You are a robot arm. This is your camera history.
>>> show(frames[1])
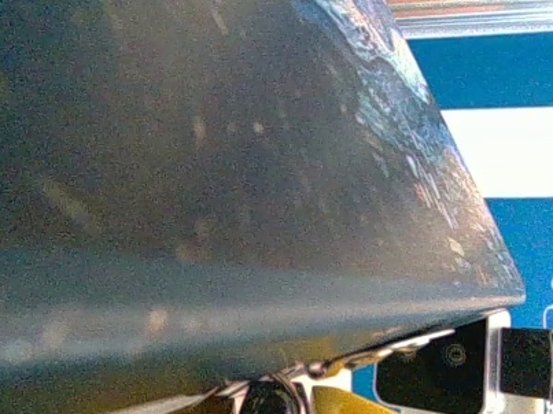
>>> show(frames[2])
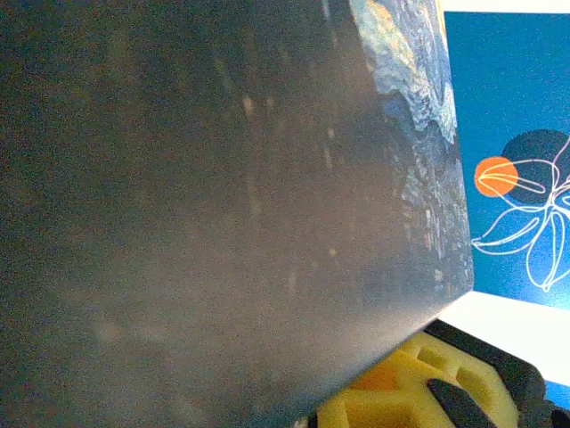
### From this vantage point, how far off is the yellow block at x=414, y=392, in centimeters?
5.9 cm

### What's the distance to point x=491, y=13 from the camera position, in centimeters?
49.4 cm

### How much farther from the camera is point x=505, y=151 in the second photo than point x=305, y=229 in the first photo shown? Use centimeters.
45.6 cm

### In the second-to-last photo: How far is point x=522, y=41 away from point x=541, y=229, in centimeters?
23.7 cm

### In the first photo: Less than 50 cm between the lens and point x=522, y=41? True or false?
false

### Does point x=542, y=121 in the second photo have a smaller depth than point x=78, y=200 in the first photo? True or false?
false

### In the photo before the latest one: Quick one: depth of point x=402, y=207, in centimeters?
9.4 cm

